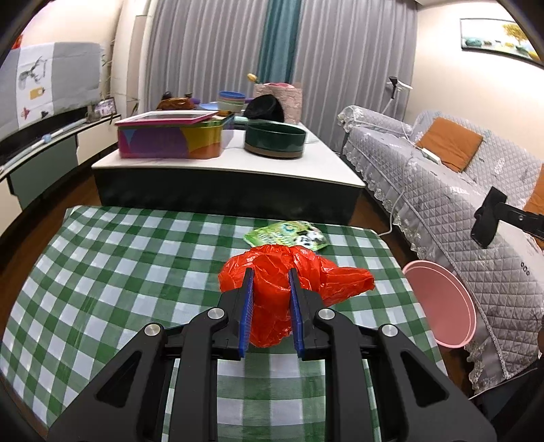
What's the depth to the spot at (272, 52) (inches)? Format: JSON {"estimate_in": 60.8}
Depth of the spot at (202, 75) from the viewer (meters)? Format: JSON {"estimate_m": 1.656}
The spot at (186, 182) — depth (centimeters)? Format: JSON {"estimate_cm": 36.8}
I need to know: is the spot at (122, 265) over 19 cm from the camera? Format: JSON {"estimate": true}
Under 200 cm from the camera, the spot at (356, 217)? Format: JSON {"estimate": true}
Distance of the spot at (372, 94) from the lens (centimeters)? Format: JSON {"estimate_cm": 182.1}
